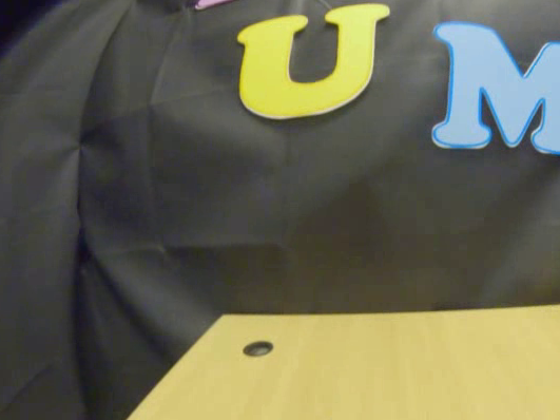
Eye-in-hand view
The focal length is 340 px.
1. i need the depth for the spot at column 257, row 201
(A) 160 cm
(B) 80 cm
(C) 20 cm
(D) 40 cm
B
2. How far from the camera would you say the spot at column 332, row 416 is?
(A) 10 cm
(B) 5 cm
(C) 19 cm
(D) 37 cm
D
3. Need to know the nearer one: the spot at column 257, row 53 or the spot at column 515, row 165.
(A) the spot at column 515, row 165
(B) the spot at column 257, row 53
A
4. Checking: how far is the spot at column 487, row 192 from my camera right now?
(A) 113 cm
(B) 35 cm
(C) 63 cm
C
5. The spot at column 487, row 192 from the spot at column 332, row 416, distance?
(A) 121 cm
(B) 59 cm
B
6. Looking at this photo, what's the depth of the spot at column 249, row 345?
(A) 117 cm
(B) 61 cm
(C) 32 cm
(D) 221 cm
B
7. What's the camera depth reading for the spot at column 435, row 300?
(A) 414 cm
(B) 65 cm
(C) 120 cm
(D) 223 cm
B
